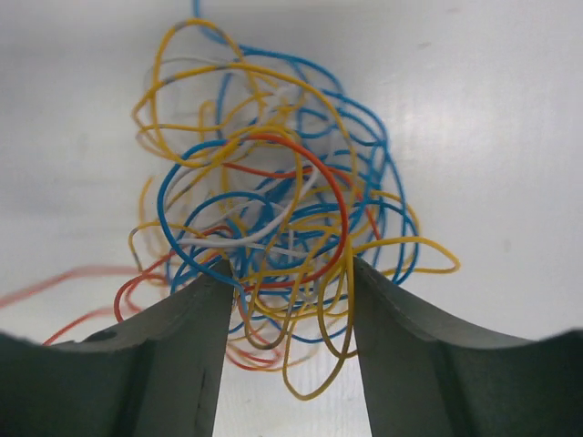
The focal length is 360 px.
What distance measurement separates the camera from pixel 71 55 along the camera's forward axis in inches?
6.25

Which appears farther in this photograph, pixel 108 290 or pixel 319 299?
pixel 108 290

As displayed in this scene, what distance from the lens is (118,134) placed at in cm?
16.8

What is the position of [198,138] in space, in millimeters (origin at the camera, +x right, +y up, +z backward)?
(-44, 40, -166)

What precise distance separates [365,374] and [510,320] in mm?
111

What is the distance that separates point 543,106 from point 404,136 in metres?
0.060

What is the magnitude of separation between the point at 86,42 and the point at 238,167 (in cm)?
8.6

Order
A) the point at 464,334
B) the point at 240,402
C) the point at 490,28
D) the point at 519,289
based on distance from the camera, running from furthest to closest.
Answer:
1. the point at 240,402
2. the point at 519,289
3. the point at 490,28
4. the point at 464,334

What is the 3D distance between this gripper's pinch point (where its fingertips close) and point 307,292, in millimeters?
27

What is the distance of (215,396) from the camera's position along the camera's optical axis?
0.385 feet

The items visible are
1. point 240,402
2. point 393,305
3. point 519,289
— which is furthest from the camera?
point 240,402

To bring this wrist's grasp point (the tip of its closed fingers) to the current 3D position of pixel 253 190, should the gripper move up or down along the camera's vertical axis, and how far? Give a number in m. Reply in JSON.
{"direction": "up", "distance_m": 0.033}

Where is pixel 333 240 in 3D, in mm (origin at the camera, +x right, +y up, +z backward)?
(19, -8, -167)

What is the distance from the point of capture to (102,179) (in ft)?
0.578

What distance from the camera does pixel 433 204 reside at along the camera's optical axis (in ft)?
0.552

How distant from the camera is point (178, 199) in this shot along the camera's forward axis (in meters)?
0.176

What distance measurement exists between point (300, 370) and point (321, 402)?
27 mm

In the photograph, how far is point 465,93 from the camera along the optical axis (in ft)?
0.500

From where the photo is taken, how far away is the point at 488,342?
60 mm

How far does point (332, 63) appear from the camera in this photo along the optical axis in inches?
6.01

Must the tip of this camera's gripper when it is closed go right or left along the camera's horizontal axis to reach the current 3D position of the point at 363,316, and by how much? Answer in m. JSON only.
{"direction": "right", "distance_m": 0.025}

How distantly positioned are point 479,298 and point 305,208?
0.102m

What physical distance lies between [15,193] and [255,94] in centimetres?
13.6

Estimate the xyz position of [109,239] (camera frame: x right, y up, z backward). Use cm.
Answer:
(-9.6, -0.9, -18.6)

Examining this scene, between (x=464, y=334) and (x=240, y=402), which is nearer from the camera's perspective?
(x=464, y=334)

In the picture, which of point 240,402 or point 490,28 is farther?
point 240,402

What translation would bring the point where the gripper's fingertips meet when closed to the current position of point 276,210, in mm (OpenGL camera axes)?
(-6, 24, -22)
